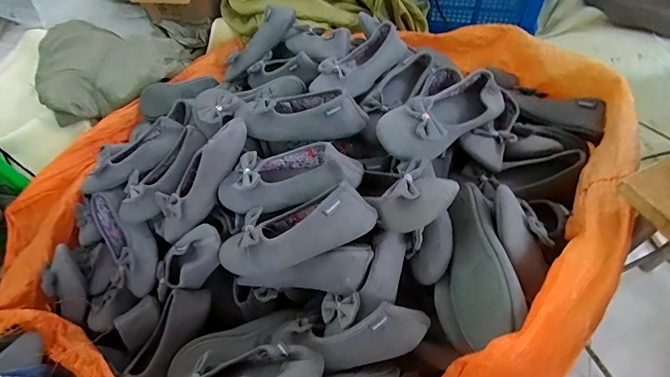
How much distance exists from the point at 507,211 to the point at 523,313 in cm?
13.1

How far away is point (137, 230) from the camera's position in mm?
728

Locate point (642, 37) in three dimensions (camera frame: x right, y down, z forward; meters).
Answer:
(1.050, -0.516, 1.328)

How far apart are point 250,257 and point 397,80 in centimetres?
43.9

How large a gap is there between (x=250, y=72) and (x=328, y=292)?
1.908 ft

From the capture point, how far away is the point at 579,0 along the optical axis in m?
1.436

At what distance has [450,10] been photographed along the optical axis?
4.404 feet

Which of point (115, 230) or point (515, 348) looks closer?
point (515, 348)

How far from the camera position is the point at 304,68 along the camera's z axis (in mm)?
796

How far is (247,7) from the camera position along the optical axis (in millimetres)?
1253

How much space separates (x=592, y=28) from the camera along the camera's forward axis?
1.357 meters

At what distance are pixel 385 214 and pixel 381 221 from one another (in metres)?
0.013

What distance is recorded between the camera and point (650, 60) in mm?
1261

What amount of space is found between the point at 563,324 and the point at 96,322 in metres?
0.760

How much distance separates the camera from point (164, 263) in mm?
702

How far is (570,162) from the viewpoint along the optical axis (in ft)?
2.123

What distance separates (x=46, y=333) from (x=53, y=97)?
75.3cm

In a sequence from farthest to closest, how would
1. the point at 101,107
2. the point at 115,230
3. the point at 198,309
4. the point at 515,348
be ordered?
1. the point at 101,107
2. the point at 115,230
3. the point at 198,309
4. the point at 515,348

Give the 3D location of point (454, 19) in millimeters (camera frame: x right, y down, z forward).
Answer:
(418, -592, 1362)

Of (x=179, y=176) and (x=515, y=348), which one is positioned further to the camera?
(x=179, y=176)

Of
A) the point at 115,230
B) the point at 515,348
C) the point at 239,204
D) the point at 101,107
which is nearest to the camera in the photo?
the point at 515,348

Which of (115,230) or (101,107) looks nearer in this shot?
(115,230)

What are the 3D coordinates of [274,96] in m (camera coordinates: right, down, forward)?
(-0.107, -0.164, 0.691)
